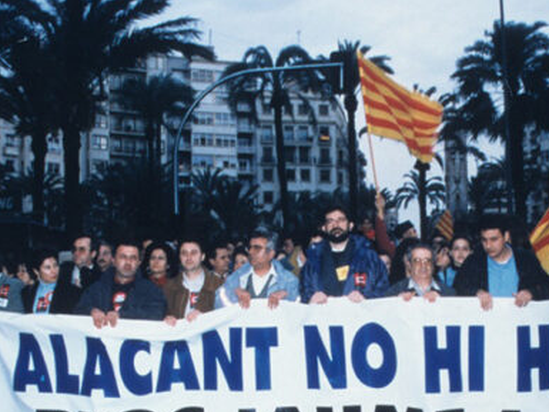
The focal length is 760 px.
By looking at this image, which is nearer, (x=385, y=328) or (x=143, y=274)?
(x=385, y=328)

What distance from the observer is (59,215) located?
57.1 meters

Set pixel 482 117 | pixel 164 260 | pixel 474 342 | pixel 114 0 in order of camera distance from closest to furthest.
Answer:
1. pixel 474 342
2. pixel 164 260
3. pixel 114 0
4. pixel 482 117

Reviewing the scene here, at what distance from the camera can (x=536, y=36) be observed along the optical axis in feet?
87.4

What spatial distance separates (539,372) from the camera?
506 cm

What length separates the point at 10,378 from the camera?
17.5ft

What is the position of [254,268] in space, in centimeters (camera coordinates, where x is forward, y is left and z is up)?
(583, 15, -49)

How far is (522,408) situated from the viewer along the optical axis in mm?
5009

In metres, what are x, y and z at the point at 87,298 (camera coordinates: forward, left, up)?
(5.50, 1.36, -0.68)

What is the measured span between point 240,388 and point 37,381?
1.44m

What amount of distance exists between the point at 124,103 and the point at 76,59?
97.3 feet

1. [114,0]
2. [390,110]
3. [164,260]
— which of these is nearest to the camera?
[164,260]

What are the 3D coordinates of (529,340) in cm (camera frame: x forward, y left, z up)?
(509, -173, -91)

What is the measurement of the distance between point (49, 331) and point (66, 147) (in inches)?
552

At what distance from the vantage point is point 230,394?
16.9ft

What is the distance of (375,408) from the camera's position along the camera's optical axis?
506 centimetres

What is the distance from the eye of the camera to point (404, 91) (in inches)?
345

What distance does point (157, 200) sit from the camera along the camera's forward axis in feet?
129

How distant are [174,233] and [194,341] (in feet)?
26.1

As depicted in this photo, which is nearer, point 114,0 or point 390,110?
point 390,110

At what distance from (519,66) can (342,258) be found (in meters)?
23.3

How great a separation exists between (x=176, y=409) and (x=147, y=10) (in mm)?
14793
